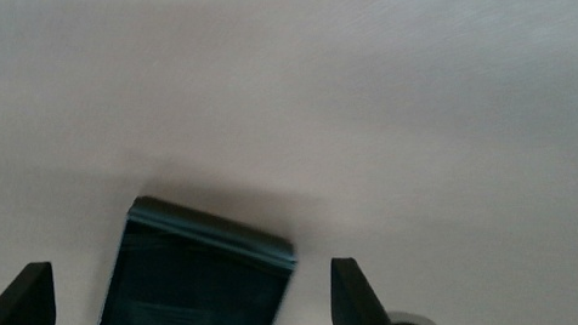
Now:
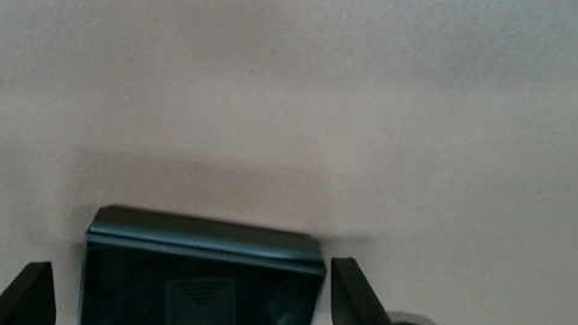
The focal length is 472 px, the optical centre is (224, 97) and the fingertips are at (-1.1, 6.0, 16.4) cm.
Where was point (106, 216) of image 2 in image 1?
[142, 202]
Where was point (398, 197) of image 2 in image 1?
[374, 222]
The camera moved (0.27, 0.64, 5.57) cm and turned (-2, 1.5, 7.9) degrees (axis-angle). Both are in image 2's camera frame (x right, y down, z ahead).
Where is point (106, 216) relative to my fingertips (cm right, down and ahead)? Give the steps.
Match in image 1: (142, 202)
Lens distortion: small
Without the rotation = (142, 202) rotated by (2, -1.5, -7.9) degrees = (144, 196)
Parallax in x = 144 - 106 = 38 px
Pixels from centre = 144 - 224 = -80 px
Depth = (focal length * move right - pixels from centre * move ahead) / parallax = (472 * 0.27 - (-80) * 5.57) / 38 = (127.44 - (-445.6)) / 38 = 573.04 / 38 = 15.1 cm
Right of the camera = (x - centre x) * depth / focal length = (106 - 224) * 15.1 / 472 = -3.8 cm
Down from the camera = (y - centre y) * depth / focal length = (216 - 97) * 15.1 / 472 = 3.8 cm
Offset = (right, down, depth) - fingertips = (-3.8, 3.8, 15.1) - (-1.1, 6.0, 16.4) = (-2.7, -2.2, -1.3) cm
If I closed now, would that point be between the fingertips? no
